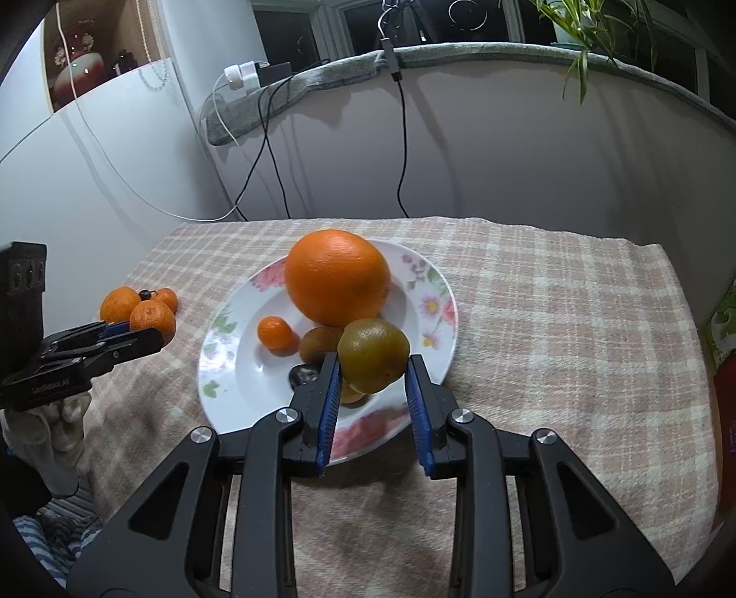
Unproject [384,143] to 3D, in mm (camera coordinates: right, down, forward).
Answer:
(22, -228, 399)

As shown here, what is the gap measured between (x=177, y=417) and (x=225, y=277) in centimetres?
17.9

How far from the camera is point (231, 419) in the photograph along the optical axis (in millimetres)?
141

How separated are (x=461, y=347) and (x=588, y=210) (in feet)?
1.13

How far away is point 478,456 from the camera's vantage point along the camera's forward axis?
0.06 m

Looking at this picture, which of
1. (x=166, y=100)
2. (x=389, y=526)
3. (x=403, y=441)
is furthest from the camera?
(x=166, y=100)

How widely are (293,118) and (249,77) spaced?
13.8cm

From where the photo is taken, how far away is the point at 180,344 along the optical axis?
0.782 ft

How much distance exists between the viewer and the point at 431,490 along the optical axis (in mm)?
115

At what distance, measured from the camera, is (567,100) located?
0.23m

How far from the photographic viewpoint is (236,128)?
45.6cm

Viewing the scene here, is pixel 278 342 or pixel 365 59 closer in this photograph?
pixel 278 342

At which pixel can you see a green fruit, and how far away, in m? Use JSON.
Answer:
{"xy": [373, 354], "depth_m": 0.108}

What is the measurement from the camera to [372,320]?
4.82 inches

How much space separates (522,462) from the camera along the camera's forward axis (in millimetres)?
63

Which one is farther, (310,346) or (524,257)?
(524,257)

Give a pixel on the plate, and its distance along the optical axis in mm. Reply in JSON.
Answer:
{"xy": [441, 317], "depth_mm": 162}

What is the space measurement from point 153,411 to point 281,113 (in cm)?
48.4

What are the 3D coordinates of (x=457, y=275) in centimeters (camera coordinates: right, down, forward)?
(7.2, -1.2, 22.6)
